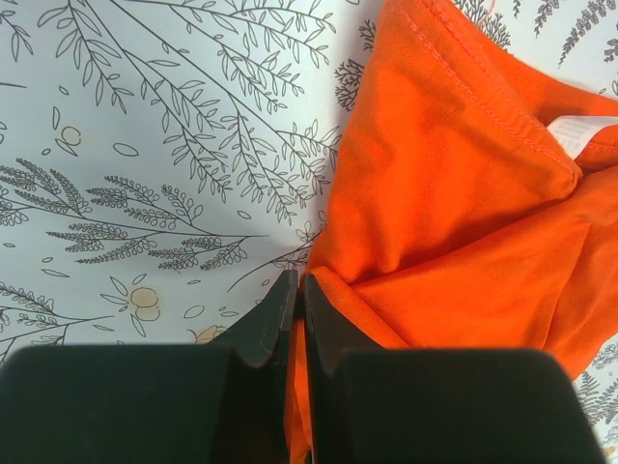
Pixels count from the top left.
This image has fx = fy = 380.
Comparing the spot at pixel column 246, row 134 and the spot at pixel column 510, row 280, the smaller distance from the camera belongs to the spot at pixel column 246, row 134.
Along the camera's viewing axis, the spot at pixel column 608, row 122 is 5.9 inches out.
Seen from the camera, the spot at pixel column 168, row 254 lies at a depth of 5.8 inches.
